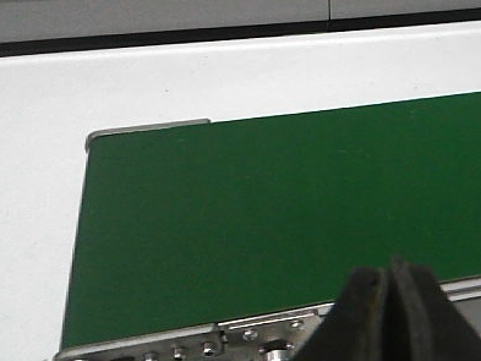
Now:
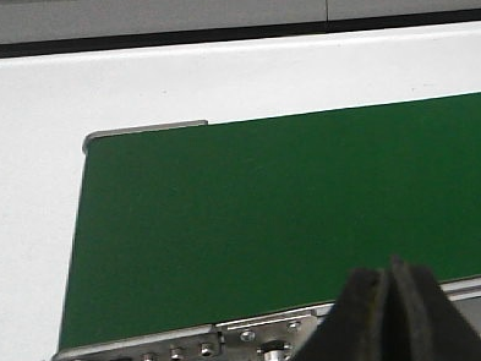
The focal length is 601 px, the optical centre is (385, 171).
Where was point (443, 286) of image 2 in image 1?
[443, 287]
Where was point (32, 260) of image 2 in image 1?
[34, 258]
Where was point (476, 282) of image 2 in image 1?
[476, 282]
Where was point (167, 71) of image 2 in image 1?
[168, 70]
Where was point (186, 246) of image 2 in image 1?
[188, 245]
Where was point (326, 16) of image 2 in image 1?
[328, 15]
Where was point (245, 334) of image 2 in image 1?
[247, 333]
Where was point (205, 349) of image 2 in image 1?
[207, 348]
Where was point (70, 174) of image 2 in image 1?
[72, 173]
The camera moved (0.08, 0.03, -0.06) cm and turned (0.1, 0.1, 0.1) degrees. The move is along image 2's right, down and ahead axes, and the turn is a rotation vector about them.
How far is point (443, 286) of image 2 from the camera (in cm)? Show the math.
Same point in image 1: (443, 287)
Lens distortion: small
Corrected for the turn = (443, 287) rotated by (-0.1, -0.1, -0.1) degrees = (442, 288)
Disparity in y = 288 − 286 = 2 px, too small to triangulate
Depth ≈ 34.3 cm
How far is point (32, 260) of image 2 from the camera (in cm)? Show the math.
Same point in image 1: (34, 258)
Lens distortion: small
Corrected for the turn = (34, 258) rotated by (-0.1, -0.1, -0.1) degrees = (33, 260)
Disparity in x = 33 − 32 = 1 px, too small to triangulate
Depth ≈ 41.6 cm
